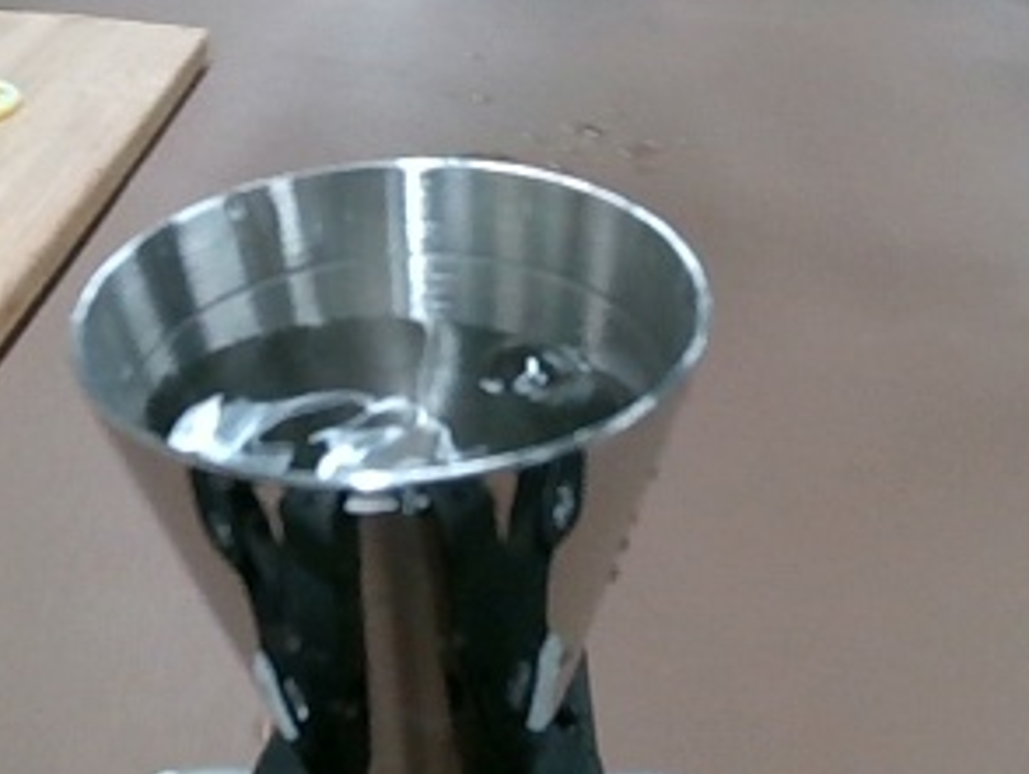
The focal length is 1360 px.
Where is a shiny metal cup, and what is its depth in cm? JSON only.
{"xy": [414, 597], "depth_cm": 9.1}
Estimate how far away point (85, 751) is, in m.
0.29
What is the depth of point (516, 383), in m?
0.12
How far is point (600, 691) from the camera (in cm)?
33.2
